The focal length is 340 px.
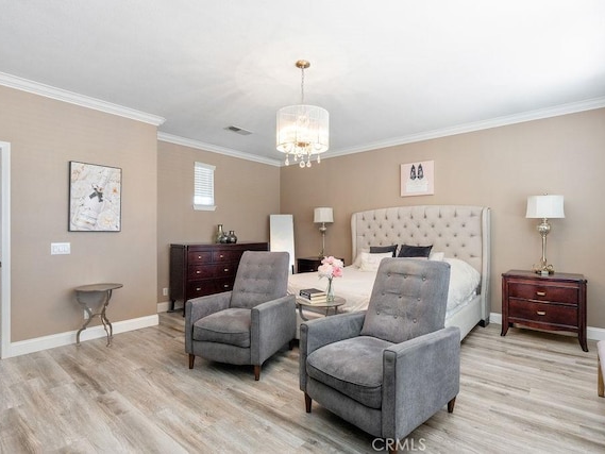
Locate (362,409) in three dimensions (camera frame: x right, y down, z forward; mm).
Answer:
(339, 1037, 1903)

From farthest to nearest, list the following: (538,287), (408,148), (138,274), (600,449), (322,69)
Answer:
(408,148)
(138,274)
(538,287)
(322,69)
(600,449)

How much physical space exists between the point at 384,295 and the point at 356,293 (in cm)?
72

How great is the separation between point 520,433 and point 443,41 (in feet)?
9.29

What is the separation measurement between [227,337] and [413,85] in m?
3.04

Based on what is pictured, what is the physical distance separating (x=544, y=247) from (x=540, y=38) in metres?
2.48

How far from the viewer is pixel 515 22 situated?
2404 mm

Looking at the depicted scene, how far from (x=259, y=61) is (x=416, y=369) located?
271 centimetres

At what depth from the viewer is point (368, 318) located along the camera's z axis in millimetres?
2589

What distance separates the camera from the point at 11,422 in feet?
7.47

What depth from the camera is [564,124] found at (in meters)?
3.99

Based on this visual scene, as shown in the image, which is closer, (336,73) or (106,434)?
(106,434)

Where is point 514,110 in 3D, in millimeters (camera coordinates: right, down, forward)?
(2602, -1437, 4087)

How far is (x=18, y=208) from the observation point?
348 centimetres

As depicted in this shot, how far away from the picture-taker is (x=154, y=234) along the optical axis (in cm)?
459

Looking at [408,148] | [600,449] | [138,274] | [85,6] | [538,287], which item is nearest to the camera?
[600,449]

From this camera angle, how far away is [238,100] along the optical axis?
3893 millimetres

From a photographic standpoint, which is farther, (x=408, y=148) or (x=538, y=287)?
(x=408, y=148)

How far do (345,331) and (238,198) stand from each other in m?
4.36

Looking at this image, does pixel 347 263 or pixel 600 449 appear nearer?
pixel 600 449

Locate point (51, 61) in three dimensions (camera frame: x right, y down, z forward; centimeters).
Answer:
(-224, -148, 306)

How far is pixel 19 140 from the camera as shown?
3.49 meters

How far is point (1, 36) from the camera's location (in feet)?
8.80
